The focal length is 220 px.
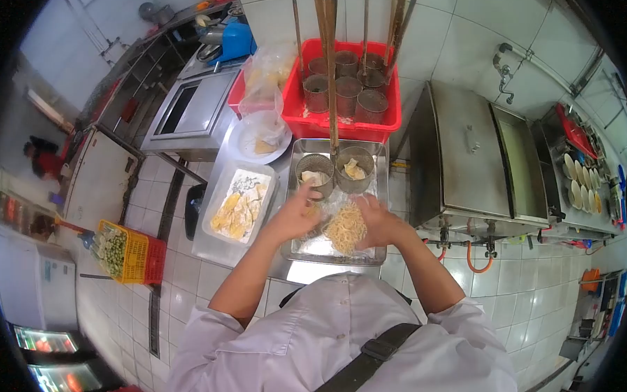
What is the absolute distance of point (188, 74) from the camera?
3.116 ft

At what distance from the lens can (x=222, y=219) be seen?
1.962 feet

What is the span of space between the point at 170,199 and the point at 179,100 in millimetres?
1140

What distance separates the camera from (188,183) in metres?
1.637

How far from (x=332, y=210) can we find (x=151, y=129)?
3.278 ft

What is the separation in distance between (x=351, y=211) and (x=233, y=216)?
1.120ft

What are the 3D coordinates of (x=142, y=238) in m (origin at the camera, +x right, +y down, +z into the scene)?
(-1.341, 0.331, 1.274)

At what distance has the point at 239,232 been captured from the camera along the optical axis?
2.003 ft

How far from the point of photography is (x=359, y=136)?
0.684m

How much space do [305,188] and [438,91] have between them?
0.739 m

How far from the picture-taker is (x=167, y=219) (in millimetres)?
1629

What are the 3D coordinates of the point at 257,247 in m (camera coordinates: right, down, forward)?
(-0.104, 0.095, 0.384)

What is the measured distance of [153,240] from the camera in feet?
4.546

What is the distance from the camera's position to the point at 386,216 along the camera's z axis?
0.422 m

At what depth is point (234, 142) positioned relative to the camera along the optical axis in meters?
0.691

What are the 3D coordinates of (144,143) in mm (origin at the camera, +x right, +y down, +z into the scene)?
(-851, -267, 817)
